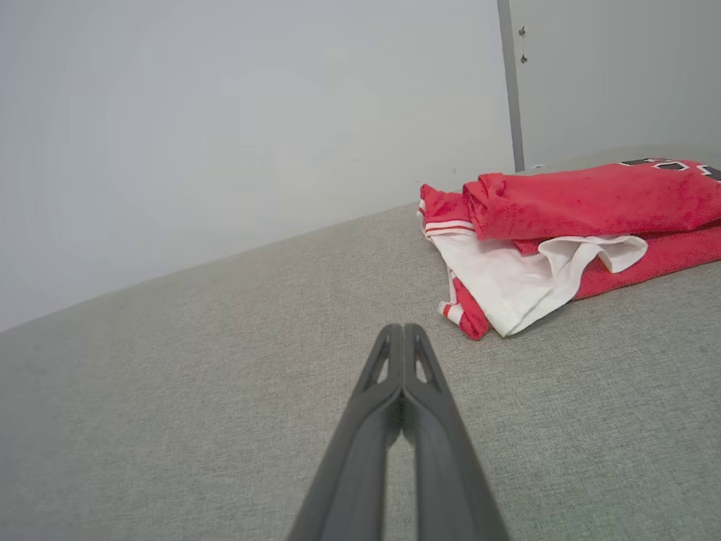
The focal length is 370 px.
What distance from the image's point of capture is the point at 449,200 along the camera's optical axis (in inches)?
13.15

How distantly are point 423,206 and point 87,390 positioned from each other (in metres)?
0.329

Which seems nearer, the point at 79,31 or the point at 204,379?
the point at 204,379

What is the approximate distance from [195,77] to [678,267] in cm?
62.1

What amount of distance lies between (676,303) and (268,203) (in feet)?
1.906

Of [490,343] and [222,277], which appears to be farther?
[222,277]

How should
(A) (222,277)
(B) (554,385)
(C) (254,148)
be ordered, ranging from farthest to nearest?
(C) (254,148) > (A) (222,277) > (B) (554,385)

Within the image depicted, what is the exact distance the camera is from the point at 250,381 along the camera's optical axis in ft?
0.872

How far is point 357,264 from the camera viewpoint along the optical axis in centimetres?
34.1

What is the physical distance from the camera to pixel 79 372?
0.362m

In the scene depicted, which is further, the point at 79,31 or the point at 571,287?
the point at 79,31

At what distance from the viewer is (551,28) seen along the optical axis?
0.560 metres

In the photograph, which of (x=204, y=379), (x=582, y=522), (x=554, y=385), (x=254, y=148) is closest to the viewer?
(x=582, y=522)

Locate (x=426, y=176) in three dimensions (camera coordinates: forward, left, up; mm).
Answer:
(622, -113, 160)

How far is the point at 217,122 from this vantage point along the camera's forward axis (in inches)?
23.13

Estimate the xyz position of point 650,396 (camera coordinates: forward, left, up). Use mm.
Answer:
(174, -148, -65)

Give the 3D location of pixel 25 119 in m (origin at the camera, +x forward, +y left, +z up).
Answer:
(0.585, 0.503, 0.228)

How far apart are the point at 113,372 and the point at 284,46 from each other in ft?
1.508

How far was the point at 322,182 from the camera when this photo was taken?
0.633m

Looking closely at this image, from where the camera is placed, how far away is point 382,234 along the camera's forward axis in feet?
1.237

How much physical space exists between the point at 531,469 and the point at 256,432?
0.512ft

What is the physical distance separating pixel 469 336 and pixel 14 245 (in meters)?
0.852

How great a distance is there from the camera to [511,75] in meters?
0.570
